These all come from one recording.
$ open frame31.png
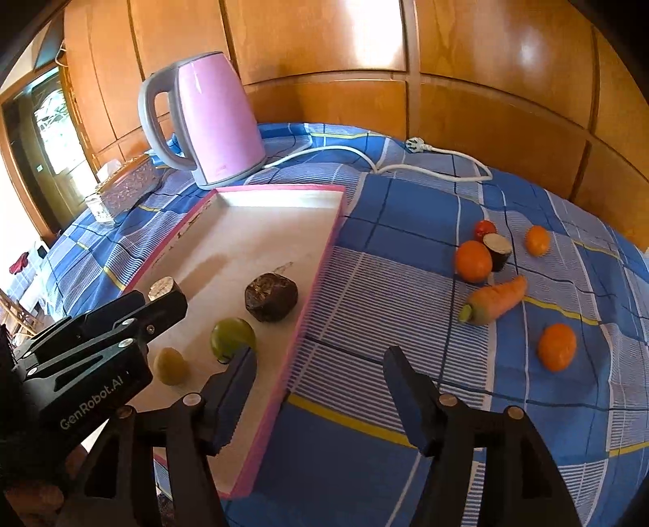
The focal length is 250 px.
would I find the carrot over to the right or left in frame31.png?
right
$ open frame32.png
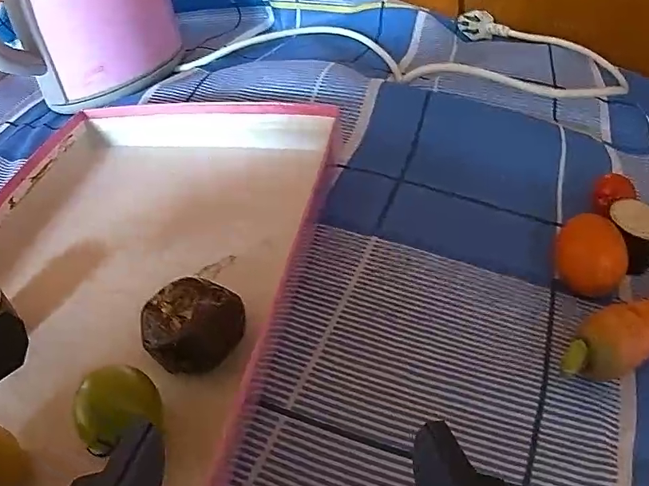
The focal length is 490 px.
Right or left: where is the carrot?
right
